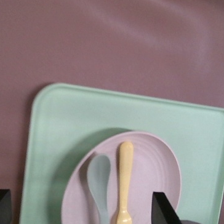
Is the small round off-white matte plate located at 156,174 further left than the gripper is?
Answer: nope
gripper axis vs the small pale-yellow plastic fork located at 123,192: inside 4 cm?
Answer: nope
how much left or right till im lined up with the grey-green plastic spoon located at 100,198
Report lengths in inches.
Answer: Probably 0.6 in to the right.
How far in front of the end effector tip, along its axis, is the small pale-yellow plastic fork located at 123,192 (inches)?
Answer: About 6.4 in along the axis.
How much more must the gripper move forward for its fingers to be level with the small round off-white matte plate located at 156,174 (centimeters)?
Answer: I'd say 19.1 cm.
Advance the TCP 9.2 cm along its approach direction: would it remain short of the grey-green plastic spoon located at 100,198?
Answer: yep
